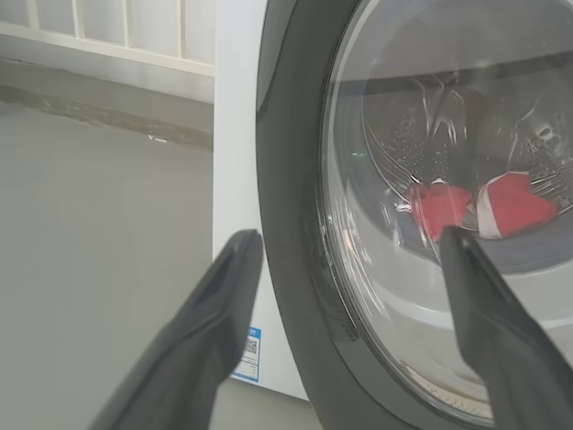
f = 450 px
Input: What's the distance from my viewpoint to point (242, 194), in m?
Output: The camera is 0.533 m from point (242, 194).
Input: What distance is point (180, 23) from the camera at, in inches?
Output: Somewhere near 51.9 in.
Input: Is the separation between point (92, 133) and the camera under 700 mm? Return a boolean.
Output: false
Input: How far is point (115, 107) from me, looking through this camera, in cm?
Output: Maybe 141.1 cm.
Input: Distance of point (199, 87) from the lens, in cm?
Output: It's roughly 147.3 cm from the lens.
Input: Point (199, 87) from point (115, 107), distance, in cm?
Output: Best guess: 25.9 cm.
